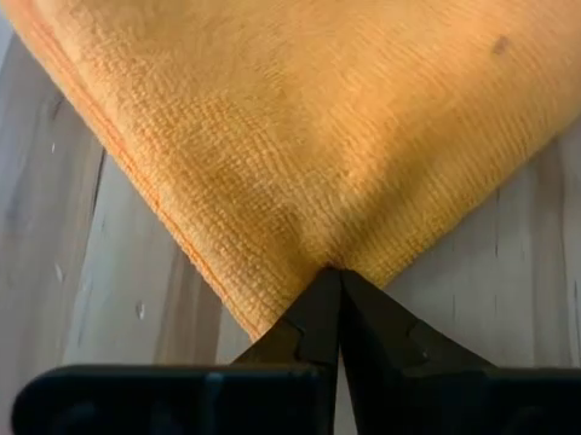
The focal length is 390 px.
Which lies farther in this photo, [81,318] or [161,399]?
[81,318]

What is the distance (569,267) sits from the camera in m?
0.108

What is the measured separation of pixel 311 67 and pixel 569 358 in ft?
0.361

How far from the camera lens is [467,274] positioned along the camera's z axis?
109 millimetres

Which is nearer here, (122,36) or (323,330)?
(323,330)

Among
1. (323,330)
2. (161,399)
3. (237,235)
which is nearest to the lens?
(161,399)

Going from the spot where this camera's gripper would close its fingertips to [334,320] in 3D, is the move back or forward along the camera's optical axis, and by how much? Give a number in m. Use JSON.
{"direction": "back", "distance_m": 0.036}

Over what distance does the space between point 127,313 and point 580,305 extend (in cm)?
12.8

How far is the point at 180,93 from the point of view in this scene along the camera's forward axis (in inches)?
4.52

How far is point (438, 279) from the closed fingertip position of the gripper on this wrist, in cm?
2.7

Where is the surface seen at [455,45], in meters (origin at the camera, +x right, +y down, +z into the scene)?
(0.049, -0.051, 0.113)

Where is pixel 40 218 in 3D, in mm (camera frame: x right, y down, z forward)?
(-76, 0, 122)

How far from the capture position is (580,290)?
10.6 centimetres

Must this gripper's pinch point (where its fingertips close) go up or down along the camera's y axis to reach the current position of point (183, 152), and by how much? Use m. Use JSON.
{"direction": "up", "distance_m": 0.038}

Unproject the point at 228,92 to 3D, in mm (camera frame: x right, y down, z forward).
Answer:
(-18, -36, 115)

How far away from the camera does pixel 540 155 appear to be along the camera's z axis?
116 mm

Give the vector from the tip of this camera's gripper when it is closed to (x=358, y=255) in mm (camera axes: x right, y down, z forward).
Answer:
(3, -10, -4)

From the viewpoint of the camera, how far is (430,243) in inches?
4.23

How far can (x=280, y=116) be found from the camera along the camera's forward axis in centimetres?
11.3

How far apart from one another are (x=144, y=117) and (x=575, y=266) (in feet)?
0.427

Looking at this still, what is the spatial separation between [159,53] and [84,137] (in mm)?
36

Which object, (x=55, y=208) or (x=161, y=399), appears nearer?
(x=161, y=399)

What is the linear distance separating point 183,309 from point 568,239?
0.371 feet

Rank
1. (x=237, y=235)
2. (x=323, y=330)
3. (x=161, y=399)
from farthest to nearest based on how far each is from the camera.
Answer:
(x=237, y=235)
(x=323, y=330)
(x=161, y=399)

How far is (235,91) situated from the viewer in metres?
0.115

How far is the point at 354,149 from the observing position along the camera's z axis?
0.108 meters

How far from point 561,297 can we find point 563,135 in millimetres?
50
